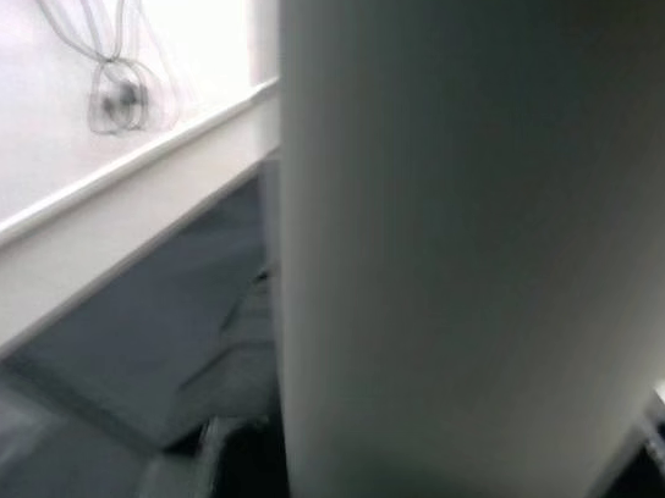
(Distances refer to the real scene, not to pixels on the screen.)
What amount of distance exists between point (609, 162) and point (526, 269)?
0.039 ft

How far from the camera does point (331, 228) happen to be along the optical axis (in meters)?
0.050

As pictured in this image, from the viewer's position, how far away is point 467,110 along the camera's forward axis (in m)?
0.042

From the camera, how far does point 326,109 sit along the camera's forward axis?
0.150ft

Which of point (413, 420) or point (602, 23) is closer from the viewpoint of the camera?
point (602, 23)

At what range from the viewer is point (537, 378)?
0.174ft

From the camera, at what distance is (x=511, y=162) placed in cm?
4.3

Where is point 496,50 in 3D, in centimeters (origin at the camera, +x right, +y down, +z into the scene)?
(1.4, -1.7, 4.1)

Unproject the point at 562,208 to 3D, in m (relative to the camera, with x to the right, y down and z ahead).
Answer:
(0.021, -0.004, 0.044)

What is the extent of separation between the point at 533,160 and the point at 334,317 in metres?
0.027

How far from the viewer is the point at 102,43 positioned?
852 mm

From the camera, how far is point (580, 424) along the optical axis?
0.189 feet

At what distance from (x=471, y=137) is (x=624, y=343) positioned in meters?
0.028

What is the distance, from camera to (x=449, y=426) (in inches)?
2.35

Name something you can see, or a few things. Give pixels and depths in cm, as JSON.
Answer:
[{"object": "leg", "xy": [443, 226], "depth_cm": 4.6}]
